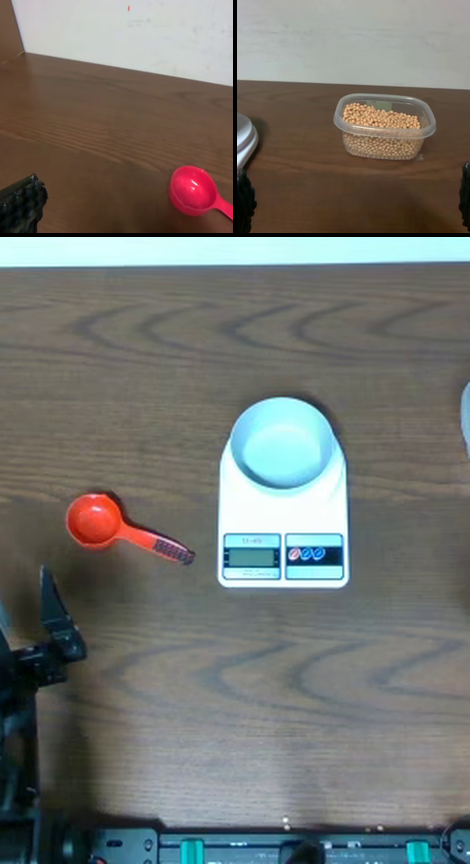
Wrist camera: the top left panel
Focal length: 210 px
Please compute the straight-line distance between the scoop near (193, 190) and point (24, 119). About 13.7 in
Which is farther from the spot the photo was taken from, point (120, 134) or the scoop near (193, 190)? Point (120, 134)
What's the depth to point (213, 127)? About 16.3 in
Along the viewing direction, how far away is point (178, 91)? About 21.0 in
How far is point (24, 119) from me, looking through this camera? About 17.6 in
